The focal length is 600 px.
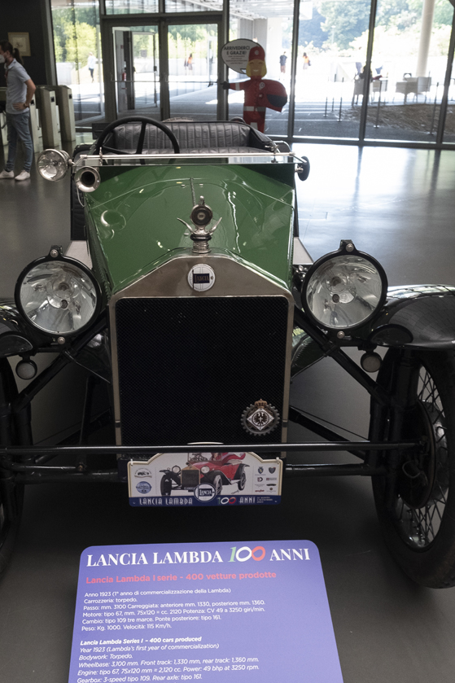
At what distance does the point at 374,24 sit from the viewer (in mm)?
9663

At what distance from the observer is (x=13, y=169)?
7942 mm

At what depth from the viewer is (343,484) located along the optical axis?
2.26 meters

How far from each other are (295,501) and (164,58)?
1005 cm

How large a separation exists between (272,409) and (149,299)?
1.48 ft

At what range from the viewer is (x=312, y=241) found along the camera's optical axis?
16.3 ft

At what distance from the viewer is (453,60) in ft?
31.3

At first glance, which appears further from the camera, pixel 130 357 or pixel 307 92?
pixel 307 92

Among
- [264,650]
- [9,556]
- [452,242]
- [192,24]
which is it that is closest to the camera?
[264,650]

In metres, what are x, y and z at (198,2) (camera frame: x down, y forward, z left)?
(-5.78, 9.91, 0.50)

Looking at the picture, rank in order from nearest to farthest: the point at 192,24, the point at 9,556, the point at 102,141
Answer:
the point at 9,556 → the point at 102,141 → the point at 192,24

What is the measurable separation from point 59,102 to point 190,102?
2325mm

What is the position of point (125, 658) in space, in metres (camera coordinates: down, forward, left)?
(0.74, 1.47, 0.24)

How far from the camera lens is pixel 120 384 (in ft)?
5.19

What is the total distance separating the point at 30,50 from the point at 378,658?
15601 mm

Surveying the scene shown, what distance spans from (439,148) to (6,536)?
32.5ft

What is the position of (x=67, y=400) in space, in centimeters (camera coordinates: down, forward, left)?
(26, 276, 73)

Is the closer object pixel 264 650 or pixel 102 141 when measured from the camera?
pixel 264 650

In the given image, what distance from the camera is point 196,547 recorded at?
1.73 metres

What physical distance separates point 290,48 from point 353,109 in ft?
4.95

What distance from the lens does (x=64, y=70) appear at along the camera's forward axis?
11.0 m

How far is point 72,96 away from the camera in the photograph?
413 inches

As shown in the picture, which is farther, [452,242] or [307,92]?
[307,92]
